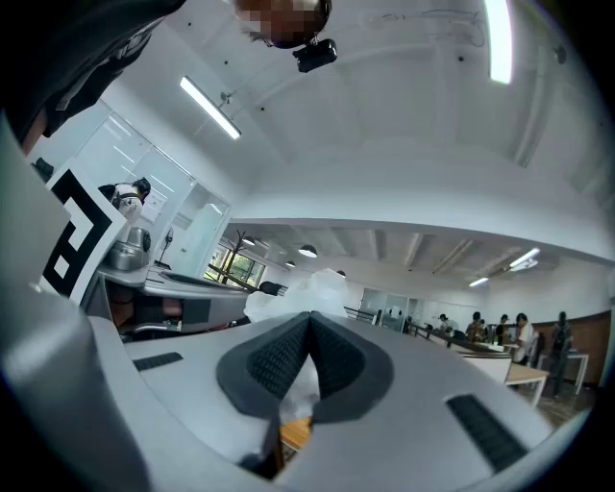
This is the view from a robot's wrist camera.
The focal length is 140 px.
Find the distance between pixel x=426, y=207 and the camera. Tell me briefly.
=> From the viewpoint of this photo, pixel x=426, y=207 is 1.41m away.
Find the distance between pixel x=402, y=236 and the camera. Tell me briefly.
=> From the viewpoint of this photo, pixel x=402, y=236 is 4.06m away.
Find the distance between pixel x=438, y=237 and the camera. Tell me briefly.
=> From the viewpoint of this photo, pixel x=438, y=237 is 3.30m away.
Find the distance between pixel x=416, y=214 and the camera. Tell me briefly.
=> From the viewpoint of this photo, pixel x=416, y=214 is 1.43m away.
Find the distance between pixel x=360, y=179 and the camera. Tell me briefly.
=> From the viewpoint of this photo, pixel x=360, y=179 is 2.05m away.
Find the distance between pixel x=429, y=231 and the camera. Tell me briefly.
=> From the viewpoint of this photo, pixel x=429, y=231 is 1.33m away.
